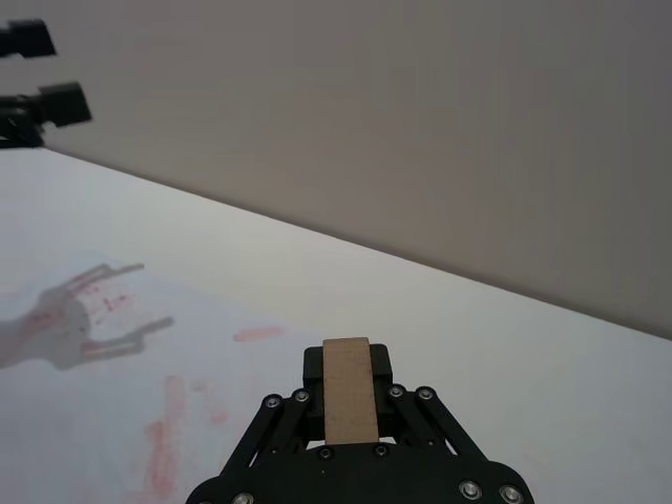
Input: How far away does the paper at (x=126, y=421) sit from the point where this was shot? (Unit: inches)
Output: Approx. 11.1 inches.
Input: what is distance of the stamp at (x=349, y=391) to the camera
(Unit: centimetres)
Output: Approx. 14.2 centimetres.
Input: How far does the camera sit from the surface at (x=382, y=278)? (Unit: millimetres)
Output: Approx. 402 millimetres.
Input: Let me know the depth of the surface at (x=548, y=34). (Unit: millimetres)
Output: Approx. 304 millimetres.
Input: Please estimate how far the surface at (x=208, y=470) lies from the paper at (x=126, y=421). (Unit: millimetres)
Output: Approx. 71 millimetres.
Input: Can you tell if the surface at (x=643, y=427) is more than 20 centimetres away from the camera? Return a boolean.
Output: True
